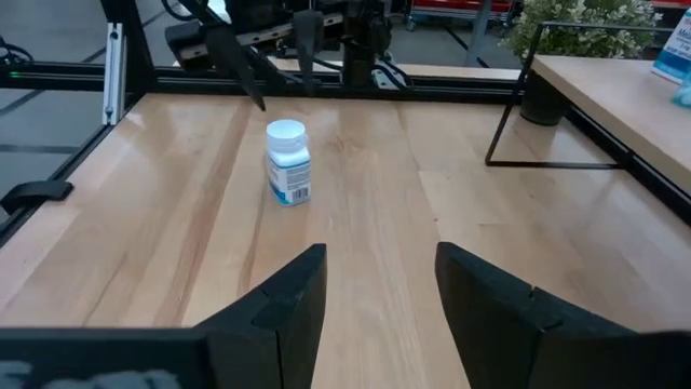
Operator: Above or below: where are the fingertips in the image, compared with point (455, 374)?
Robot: above
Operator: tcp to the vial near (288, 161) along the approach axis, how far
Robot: around 0.254 m
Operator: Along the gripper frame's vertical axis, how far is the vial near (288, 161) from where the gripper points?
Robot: 0.037 m down
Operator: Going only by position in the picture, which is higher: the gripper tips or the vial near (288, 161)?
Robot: the vial near (288, 161)
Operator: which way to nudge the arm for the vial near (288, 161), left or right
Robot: left
